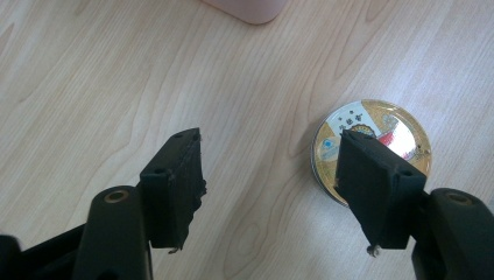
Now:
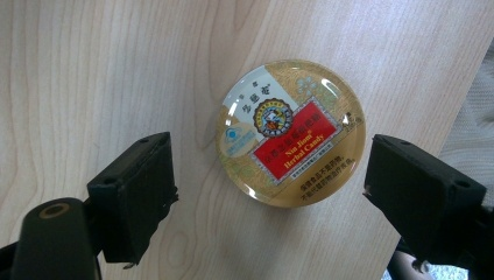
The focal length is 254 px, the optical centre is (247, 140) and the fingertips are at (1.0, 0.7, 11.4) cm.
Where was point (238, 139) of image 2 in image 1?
[331, 148]
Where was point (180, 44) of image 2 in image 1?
[292, 80]
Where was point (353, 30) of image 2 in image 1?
[422, 94]
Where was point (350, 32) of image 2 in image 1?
[419, 94]
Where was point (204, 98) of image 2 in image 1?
[301, 119]
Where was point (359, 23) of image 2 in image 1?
[427, 90]
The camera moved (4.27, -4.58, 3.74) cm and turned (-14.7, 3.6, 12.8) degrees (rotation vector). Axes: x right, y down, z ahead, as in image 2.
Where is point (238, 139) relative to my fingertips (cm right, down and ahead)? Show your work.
Same point in image 1: (331, 148)
Lens distortion: small
With the camera's turn undone = (331, 148) rotated by (14.7, -3.6, -12.8) degrees = (309, 65)
Parallax in y = 65 - 139 = -74 px
Pixels from centre = 65 - 140 = -75 px
Depth = (focal length * move down - pixels from centre * move ahead) / parallax = (254 * (-4.58) - (-75) * 3.74) / (-74) = (-1163.32 - (-280.5)) / (-74) = -882.82 / (-74) = 11.9 cm
Right of the camera = (x - centre x) * depth / focal length = (238 - 247) * 11.9 / 254 = -0.4 cm
Down from the camera = (y - centre y) * depth / focal length = (139 - 140) * 11.9 / 254 = 0.0 cm
Offset = (right, down, depth) - fingertips = (-0.4, 0.0, 11.9) - (1.0, 0.7, 11.4) = (-1.4, -0.7, 0.5) cm
Between the fingers? maybe
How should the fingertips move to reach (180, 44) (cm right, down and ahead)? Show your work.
Same point in image 1: (292, 80)
Lens distortion: small
With the camera's turn undone = (292, 80) rotated by (14.7, -3.6, -12.8) degrees = (256, -2)
Parallax in x = 256 - 180 = 76 px
Pixels from centre = 256 - 247 = 9 px
Depth = (focal length * move right - pixels from centre * move ahead) / parallax = (254 * 4.27 - 9 * 3.74) / 76 = (1084.58 - 33.66) / 76 = 1050.92 / 76 = 13.8 cm
Right of the camera = (x - centre x) * depth / focal length = (180 - 247) * 13.8 / 254 = -3.6 cm
Down from the camera = (y - centre y) * depth / focal length = (44 - 140) * 13.8 / 254 = -5.2 cm
Offset = (right, down, depth) - fingertips = (-3.6, -5.2, 13.8) - (1.0, 0.7, 11.4) = (-4.6, -5.9, 2.4) cm
Between the fingers? no
